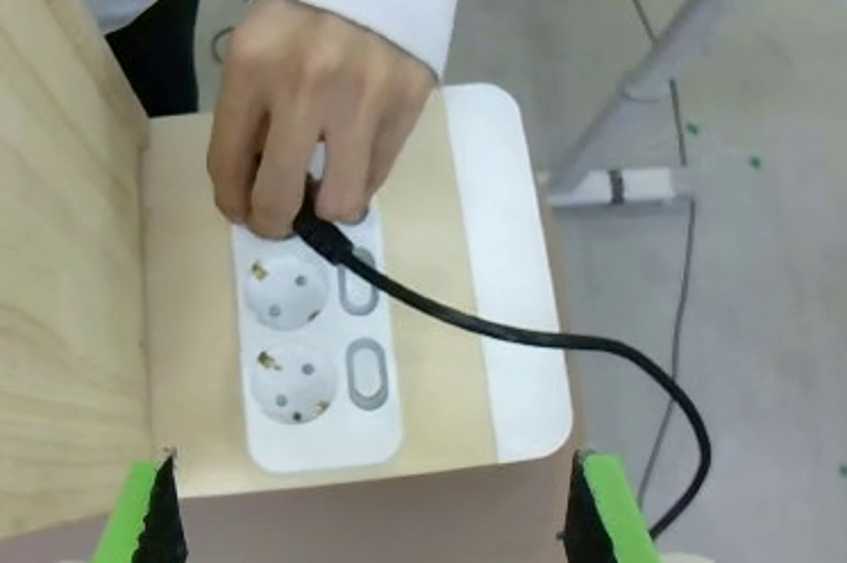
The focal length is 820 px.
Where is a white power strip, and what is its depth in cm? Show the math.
Position in the image: (319, 362)
Endpoints: (242, 352), (391, 341)
Apparent size = sqrt((391 - 242)^2 + (352 - 341)^2) = 149 px
Physical size ≈ 6.6 cm
Depth = focal length * physical size / apparent size = 820 * 6.6 / 149 = 36.3 cm
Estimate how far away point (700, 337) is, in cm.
136.3
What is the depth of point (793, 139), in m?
1.450
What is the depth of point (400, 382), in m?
0.395
